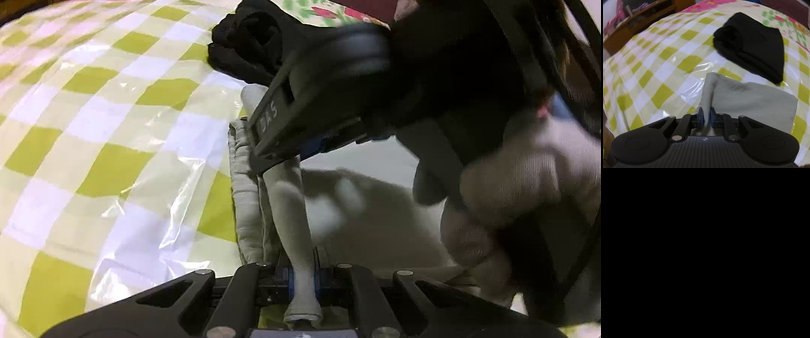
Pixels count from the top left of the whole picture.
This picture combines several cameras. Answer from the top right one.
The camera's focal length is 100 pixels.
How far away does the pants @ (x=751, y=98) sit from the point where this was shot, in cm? 15.9 cm
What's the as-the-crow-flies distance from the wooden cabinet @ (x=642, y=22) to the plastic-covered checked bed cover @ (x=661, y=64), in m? 0.952 m
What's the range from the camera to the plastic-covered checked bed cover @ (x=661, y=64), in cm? 27.0 cm
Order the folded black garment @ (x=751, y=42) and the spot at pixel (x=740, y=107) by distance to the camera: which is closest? The spot at pixel (x=740, y=107)
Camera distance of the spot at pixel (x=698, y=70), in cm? 22.9 cm
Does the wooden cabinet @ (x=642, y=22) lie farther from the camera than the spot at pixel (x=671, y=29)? Yes
